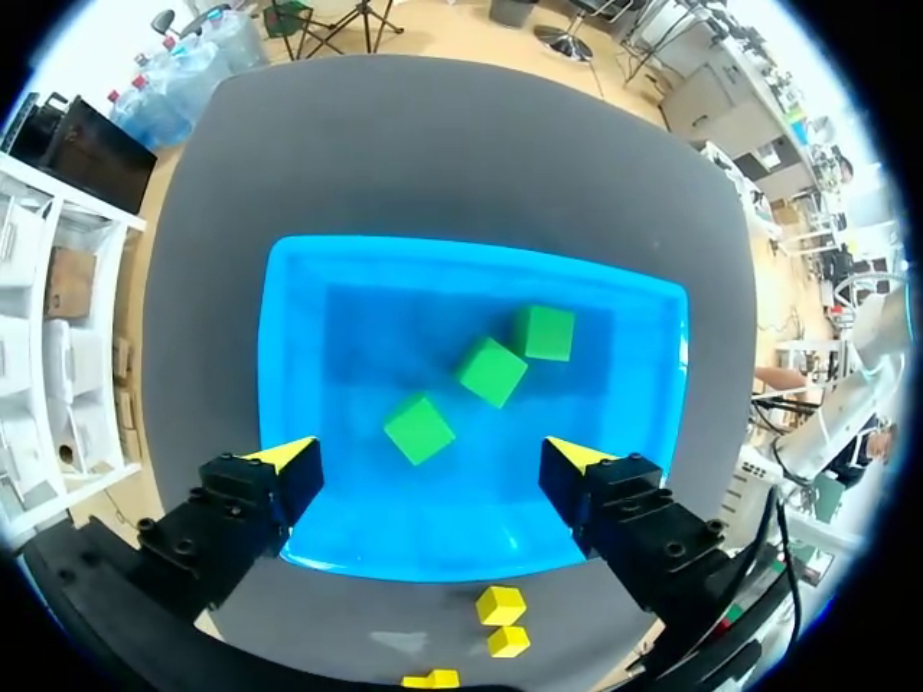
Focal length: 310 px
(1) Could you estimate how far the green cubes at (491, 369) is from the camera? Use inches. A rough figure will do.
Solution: 6
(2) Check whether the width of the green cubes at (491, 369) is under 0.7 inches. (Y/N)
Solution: N.
